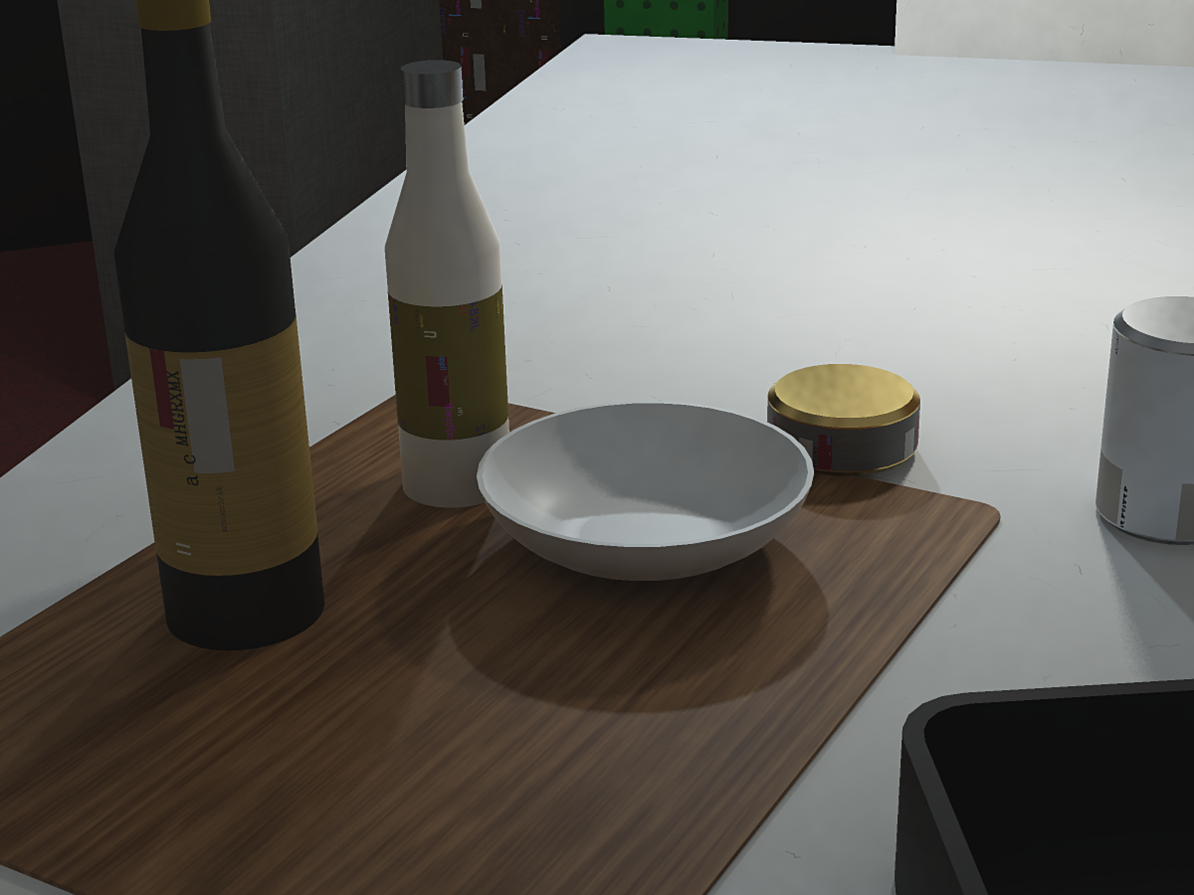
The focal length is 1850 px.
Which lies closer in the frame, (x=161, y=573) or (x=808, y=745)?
(x=808, y=745)

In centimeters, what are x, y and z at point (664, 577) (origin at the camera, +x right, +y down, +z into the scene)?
(3.2, 6.2, 88.1)

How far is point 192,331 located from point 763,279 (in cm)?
59.8

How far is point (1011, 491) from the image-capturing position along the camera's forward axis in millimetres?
998

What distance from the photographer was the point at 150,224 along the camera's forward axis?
786 millimetres

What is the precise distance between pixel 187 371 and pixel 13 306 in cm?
272.3

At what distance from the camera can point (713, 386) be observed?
113.9cm

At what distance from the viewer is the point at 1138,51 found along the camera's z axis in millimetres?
1854

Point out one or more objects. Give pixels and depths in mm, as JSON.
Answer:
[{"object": "can", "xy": [848, 417], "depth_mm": 1000}, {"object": "bowl", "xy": [645, 487], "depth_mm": 992}]

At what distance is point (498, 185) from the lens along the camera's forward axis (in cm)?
153.6

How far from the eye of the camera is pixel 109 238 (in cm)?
279.2

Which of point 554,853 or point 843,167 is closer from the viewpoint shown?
point 554,853

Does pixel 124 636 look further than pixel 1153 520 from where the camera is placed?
No

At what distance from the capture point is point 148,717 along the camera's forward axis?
31.96 inches

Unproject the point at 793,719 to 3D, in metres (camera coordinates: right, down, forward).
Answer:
(0.085, 0.118, 0.798)

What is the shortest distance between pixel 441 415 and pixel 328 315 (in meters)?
0.325

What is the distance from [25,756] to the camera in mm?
787

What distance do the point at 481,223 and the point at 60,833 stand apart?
0.372 meters
